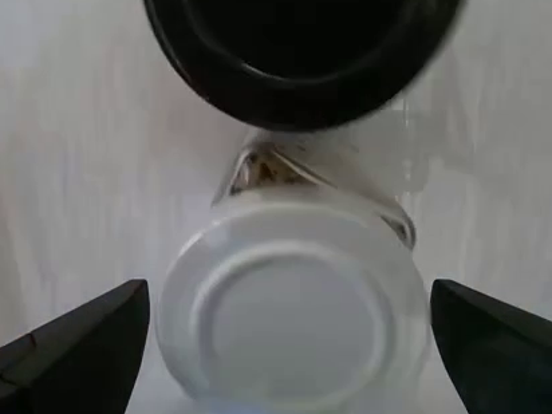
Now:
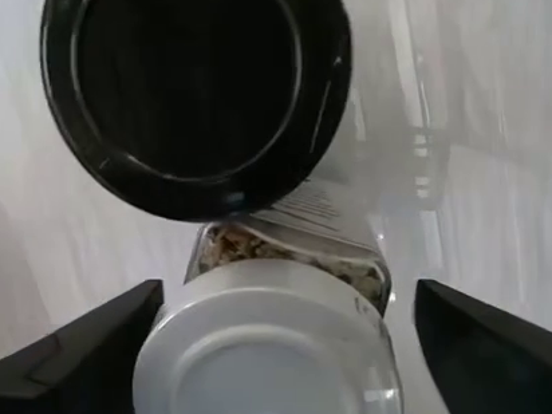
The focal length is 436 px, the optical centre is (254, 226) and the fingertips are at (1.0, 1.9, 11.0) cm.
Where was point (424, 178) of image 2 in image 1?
[409, 162]
